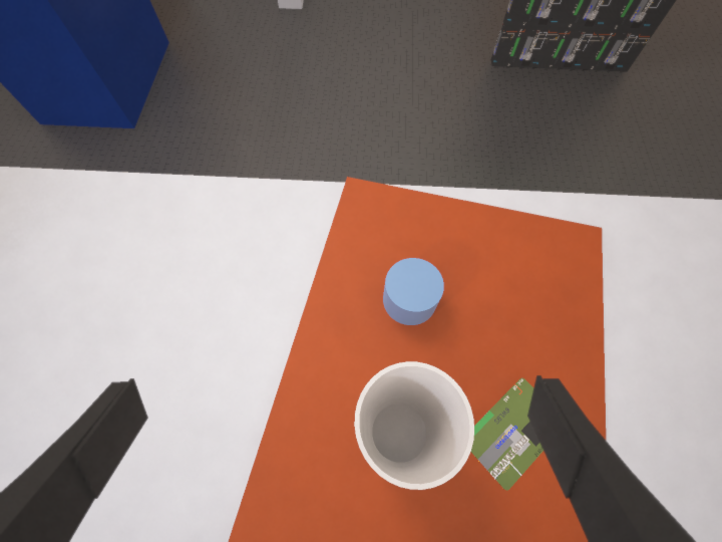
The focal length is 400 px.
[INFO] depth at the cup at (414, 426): 0.358 metres
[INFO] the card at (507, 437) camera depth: 0.358 metres
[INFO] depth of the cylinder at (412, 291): 0.375 metres
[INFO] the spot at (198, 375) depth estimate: 0.384 metres
